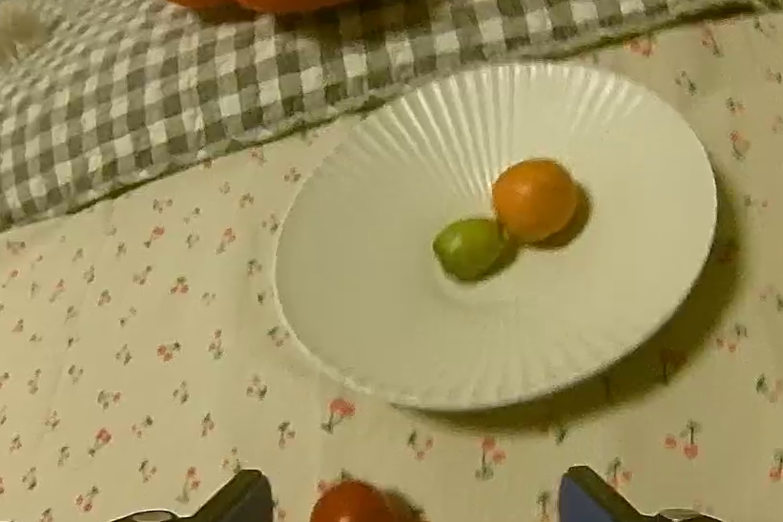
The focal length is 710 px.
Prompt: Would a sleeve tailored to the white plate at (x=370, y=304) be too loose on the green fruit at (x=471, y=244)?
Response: yes

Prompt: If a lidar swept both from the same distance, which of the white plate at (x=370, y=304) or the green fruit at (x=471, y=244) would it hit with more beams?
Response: the white plate

